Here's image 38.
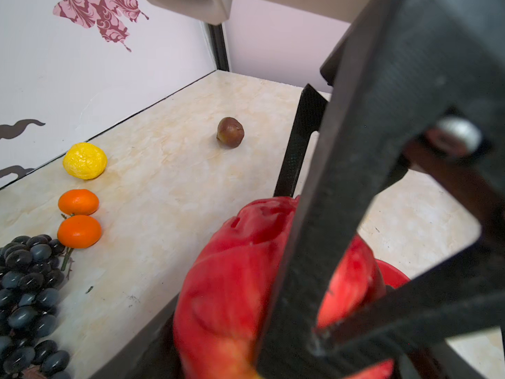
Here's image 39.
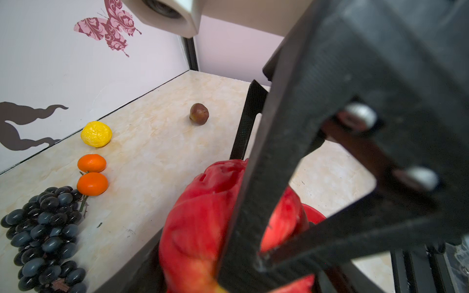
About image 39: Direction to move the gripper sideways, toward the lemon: left.
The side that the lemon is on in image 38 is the left.
